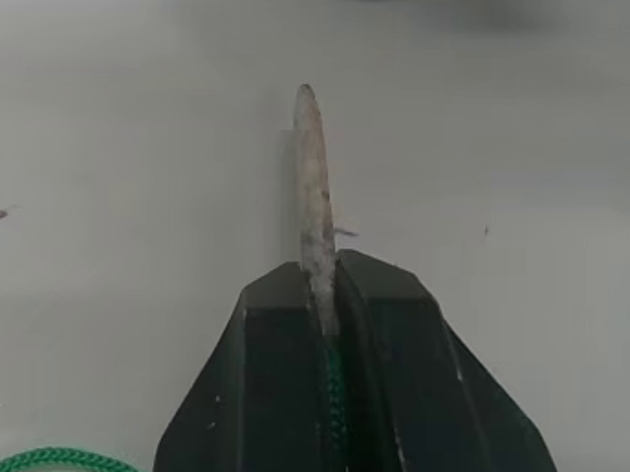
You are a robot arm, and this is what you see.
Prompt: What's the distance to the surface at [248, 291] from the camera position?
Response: Estimated at 82 mm.

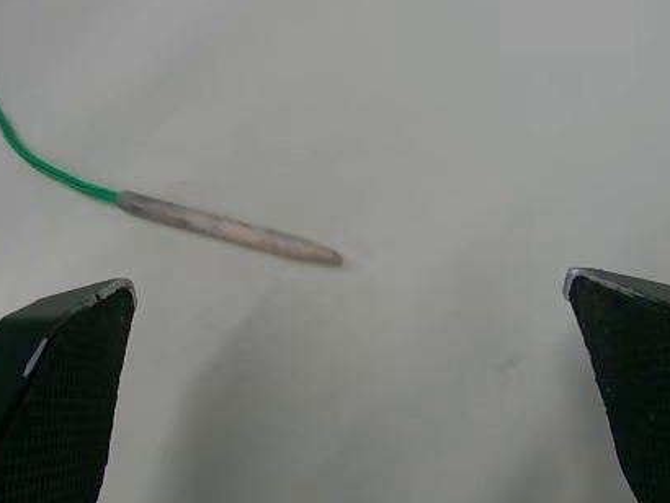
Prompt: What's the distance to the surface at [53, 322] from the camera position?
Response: Estimated at 71 mm.

